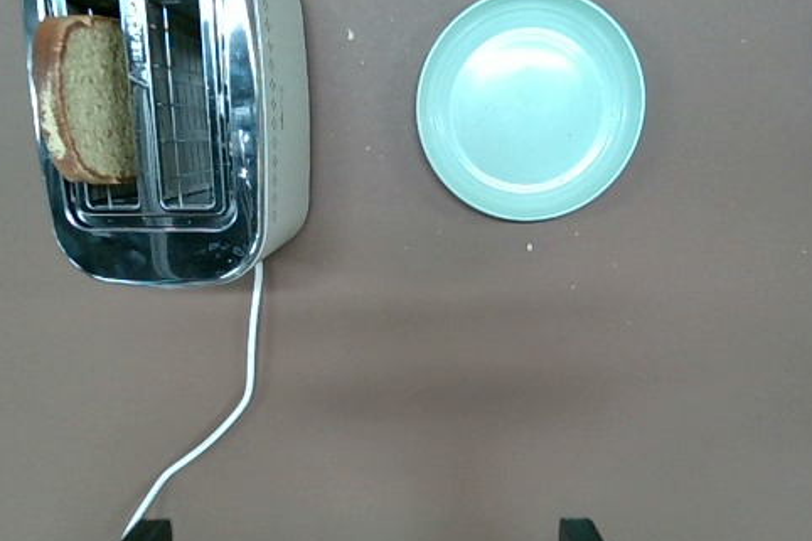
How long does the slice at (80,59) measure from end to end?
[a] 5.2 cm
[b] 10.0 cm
[b]
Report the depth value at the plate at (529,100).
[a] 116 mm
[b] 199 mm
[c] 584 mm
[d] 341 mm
[c]
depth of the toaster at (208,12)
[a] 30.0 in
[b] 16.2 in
[b]
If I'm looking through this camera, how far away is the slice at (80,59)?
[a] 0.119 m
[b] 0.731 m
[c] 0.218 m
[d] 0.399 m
[d]
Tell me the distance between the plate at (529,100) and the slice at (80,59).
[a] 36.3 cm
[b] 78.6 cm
[a]
